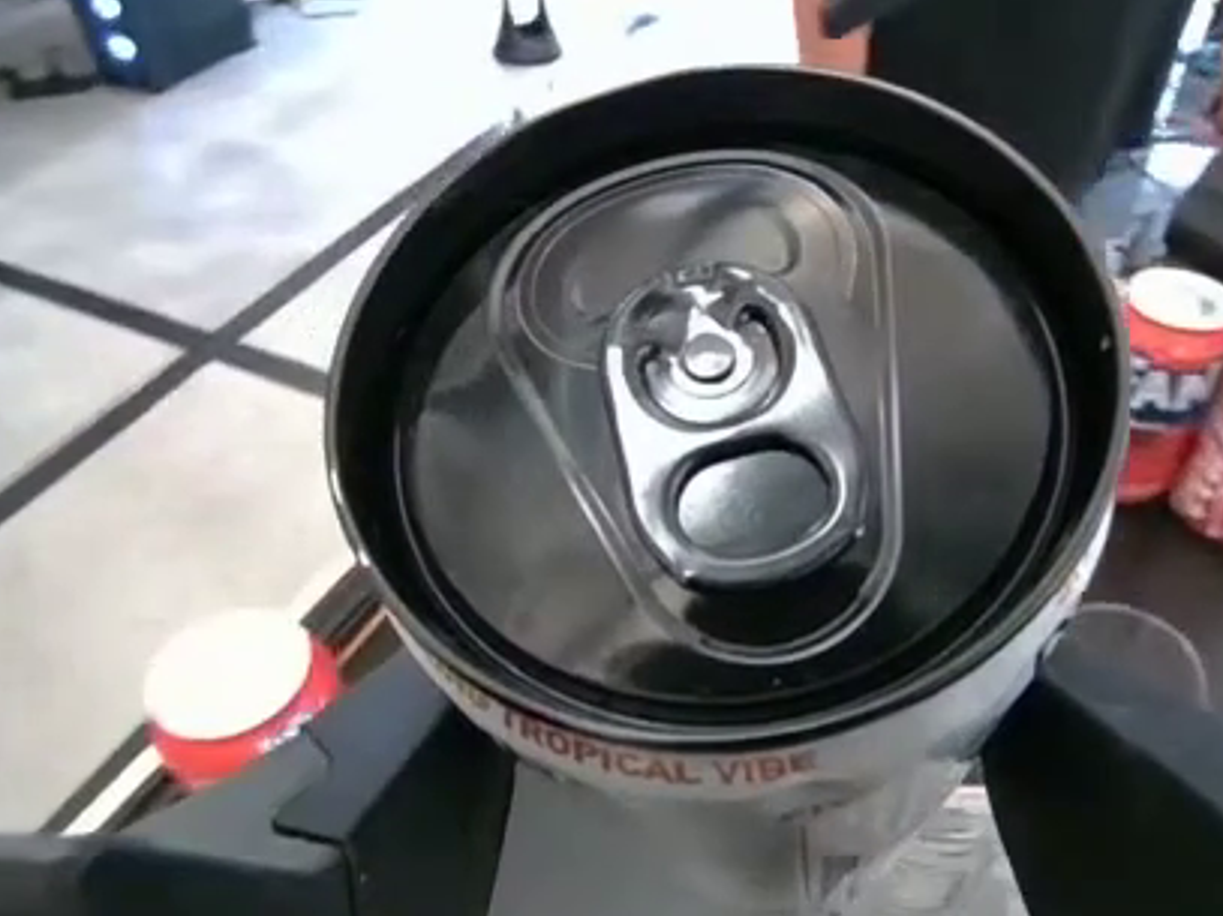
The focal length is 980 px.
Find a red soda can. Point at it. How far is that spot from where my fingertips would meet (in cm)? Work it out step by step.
Where the fingertips would meet: at (749, 664), depth ≈ 11.0 cm
Red soda can: at (1179, 307), depth ≈ 50.4 cm
Ahead = object depth − fingertip depth = 50.4 − 11.0 = 39.4 cm
Right of the fingertips ≈ 26.1 cm
Down from the fingertips ≈ -11.6 cm
Total distance = √(ahead² + right² + down²) = √(39.4² + 26.1² + (-11.6)²) = 48.7 cm
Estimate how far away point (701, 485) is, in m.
0.069
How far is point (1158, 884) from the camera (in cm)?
7.0
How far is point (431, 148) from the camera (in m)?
3.016
